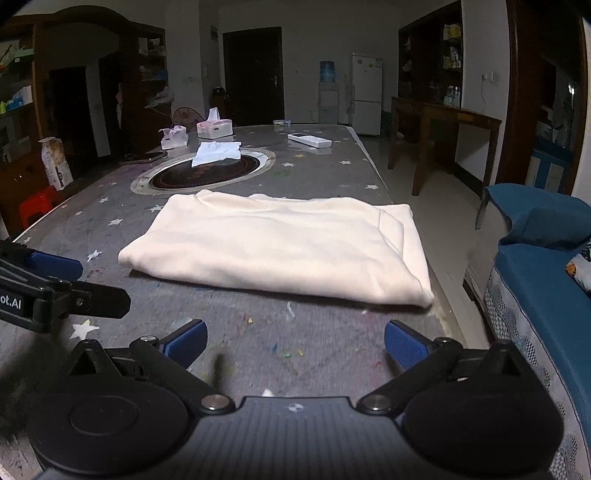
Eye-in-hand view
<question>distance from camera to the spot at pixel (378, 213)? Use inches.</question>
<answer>I'd estimate 10.8 inches.</answer>
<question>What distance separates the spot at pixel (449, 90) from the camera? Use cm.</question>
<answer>Approximately 205.0 centimetres.</answer>
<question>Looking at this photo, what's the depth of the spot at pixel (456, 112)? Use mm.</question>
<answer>I'd say 1649 millimetres.</answer>
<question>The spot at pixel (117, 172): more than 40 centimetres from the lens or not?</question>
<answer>yes</answer>
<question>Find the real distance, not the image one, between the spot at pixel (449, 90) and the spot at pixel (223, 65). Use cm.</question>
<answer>Estimated: 379.3 centimetres.</answer>
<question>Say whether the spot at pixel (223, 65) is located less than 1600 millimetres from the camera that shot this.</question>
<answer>no</answer>
